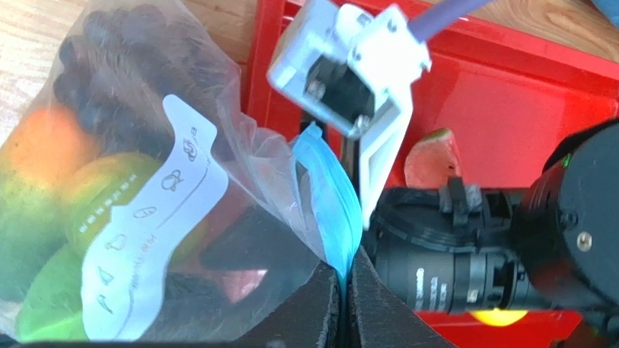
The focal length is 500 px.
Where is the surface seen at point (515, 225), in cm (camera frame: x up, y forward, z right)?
(-2.1, 19.0, 8.2)

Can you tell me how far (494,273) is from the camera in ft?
0.649

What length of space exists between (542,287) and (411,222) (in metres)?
0.057

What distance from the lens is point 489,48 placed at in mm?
370

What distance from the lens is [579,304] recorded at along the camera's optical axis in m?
0.156

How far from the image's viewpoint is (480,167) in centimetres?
46.1

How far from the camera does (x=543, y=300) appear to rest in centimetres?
19.6

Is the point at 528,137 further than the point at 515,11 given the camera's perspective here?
Yes

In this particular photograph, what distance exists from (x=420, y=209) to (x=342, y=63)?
82 mm

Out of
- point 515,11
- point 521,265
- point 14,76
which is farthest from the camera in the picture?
point 515,11

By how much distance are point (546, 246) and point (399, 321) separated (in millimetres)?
95

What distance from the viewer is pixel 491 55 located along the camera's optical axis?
0.395m

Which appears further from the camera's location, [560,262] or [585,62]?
[585,62]

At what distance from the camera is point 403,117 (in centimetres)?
16.4

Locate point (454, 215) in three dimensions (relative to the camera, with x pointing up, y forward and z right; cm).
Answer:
(-1.7, 20.3, 6.1)

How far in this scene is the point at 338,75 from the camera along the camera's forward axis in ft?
0.523

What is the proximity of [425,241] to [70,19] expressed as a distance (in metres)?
0.262
